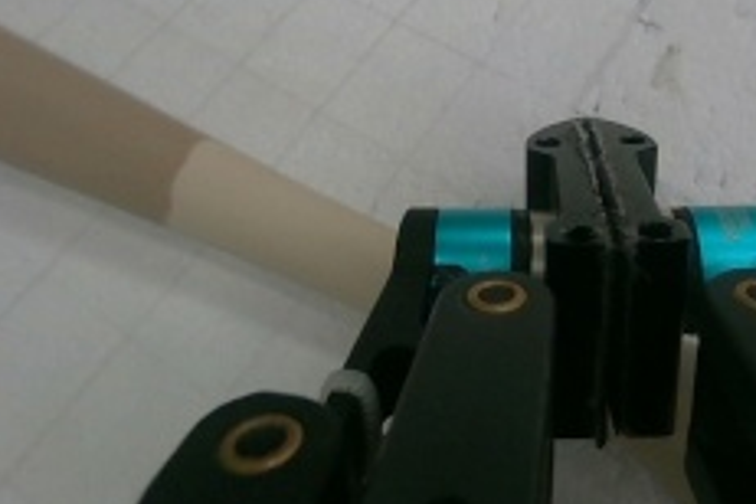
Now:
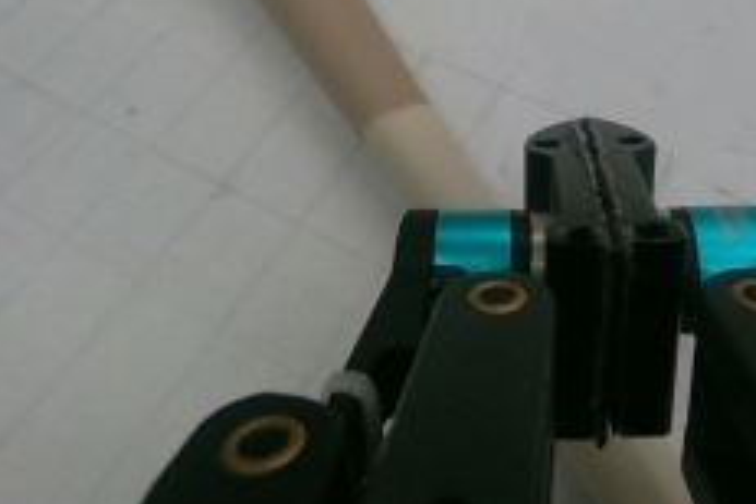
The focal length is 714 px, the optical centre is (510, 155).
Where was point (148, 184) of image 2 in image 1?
out of view
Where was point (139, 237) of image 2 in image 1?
out of view
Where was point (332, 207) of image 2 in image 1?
out of view
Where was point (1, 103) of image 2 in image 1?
out of view
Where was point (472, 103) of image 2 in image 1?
out of view
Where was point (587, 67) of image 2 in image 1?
out of view
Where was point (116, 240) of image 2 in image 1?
out of view
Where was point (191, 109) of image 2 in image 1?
out of view
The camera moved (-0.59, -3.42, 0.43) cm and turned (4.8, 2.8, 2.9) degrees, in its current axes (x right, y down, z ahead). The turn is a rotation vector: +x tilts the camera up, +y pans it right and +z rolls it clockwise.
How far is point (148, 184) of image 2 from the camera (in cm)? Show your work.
Same point in image 1: out of view, so can't triangulate
Depth ≈ 14.4 cm
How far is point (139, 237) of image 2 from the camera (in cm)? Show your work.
Same point in image 1: out of view, so can't triangulate
Depth ≈ 13.8 cm
